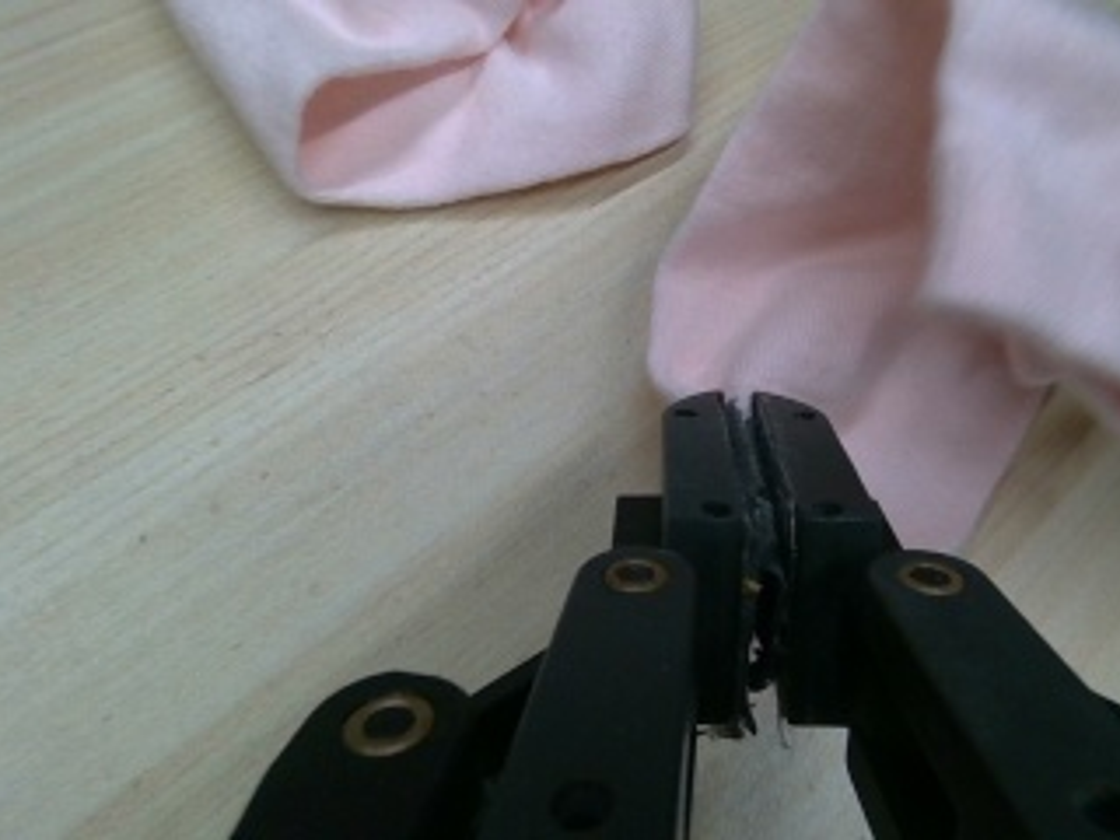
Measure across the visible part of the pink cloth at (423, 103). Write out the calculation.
Real size: about 8.0 cm
Edges: (232, 103), (691, 103)
Apparent size = 691 - 232 = 459 px
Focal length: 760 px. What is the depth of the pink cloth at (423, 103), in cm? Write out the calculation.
Depth = focal length * real size / apparent size = 760 * 8.0 / 459 = 13.2 cm
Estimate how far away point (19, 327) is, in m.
0.115
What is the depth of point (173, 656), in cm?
10.2
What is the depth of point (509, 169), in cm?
13.5
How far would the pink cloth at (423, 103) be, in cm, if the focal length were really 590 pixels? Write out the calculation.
Depth = focal length * real size / apparent size = 590 * 8.0 / 459 = 10.3 cm
